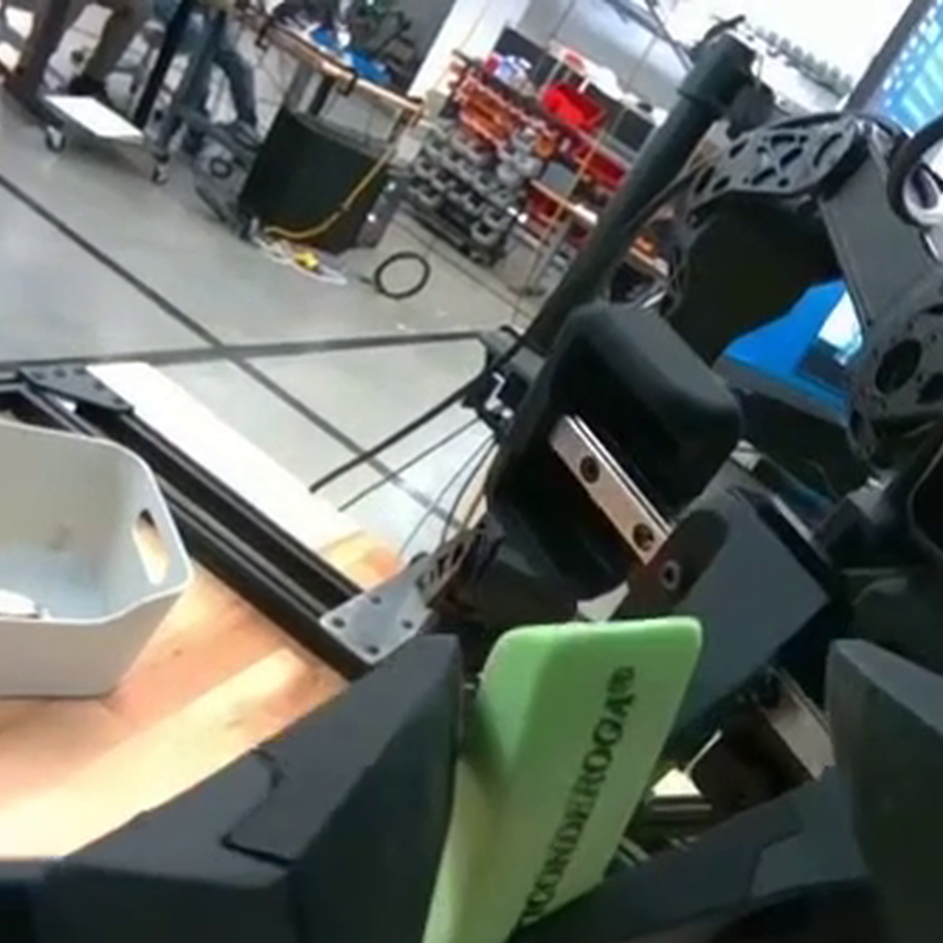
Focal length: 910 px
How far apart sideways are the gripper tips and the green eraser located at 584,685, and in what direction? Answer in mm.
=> 8 to the left
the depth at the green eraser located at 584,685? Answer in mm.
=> 101
